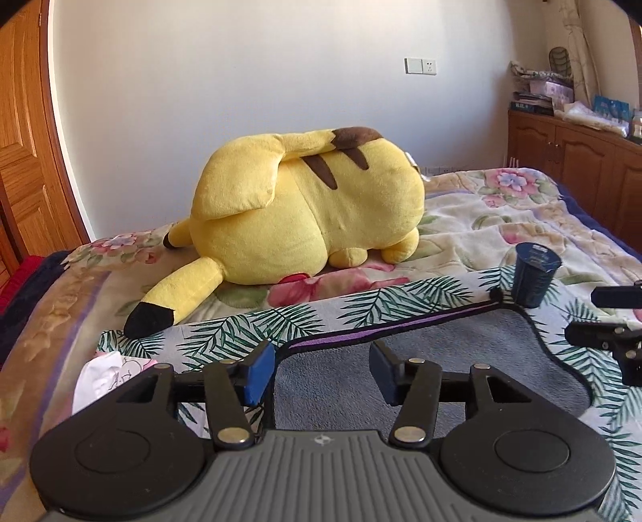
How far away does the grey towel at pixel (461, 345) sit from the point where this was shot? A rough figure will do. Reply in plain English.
The grey towel at pixel (461, 345) sits about 26 cm away.
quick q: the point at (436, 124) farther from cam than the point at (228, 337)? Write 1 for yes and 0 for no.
1
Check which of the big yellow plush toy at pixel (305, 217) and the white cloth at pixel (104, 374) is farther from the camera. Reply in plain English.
The big yellow plush toy sits farther back.
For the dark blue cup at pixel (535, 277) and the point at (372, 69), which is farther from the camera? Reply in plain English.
Probably the point at (372, 69).
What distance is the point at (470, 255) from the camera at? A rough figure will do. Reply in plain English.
The depth is 44 cm.
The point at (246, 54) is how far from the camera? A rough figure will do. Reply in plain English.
Looks like 97 cm.
